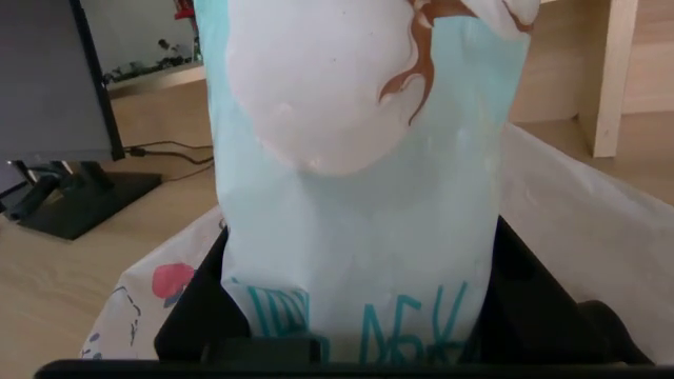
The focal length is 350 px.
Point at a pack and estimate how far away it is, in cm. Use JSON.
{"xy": [348, 211], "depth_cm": 6.3}
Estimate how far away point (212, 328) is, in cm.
7.1
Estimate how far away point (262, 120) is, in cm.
6.2
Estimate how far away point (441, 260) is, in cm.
6.8
